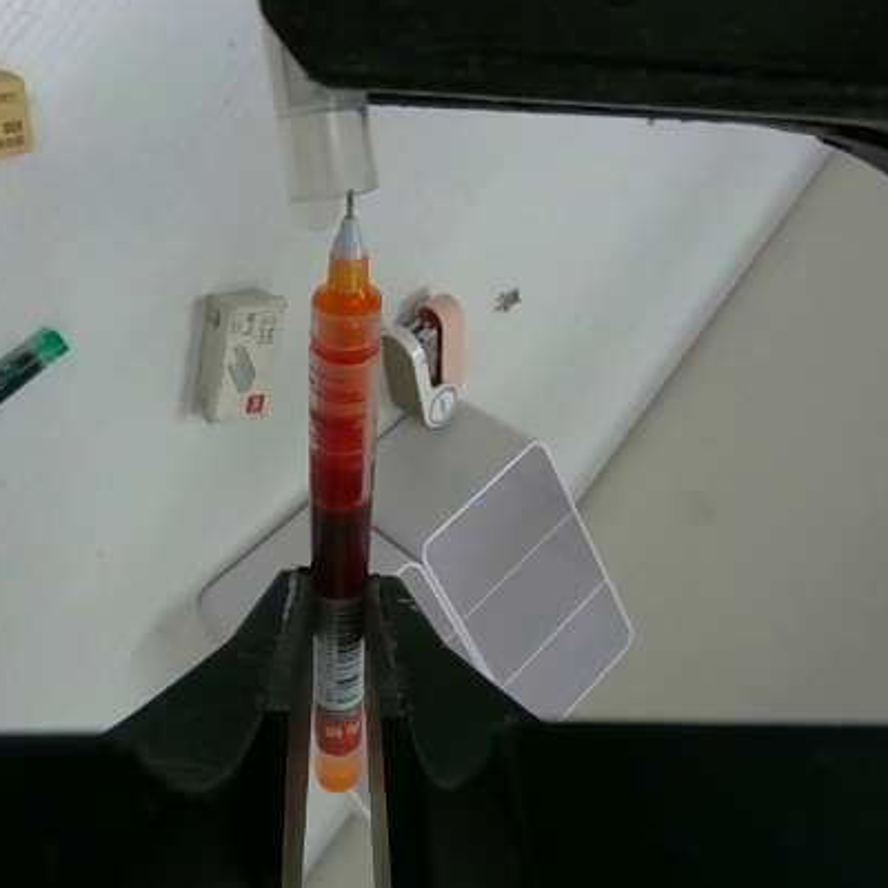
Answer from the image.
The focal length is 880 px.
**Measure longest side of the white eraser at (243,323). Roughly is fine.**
Best guess, 5 centimetres.

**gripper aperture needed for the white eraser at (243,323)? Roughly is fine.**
Somewhere near 3 centimetres.

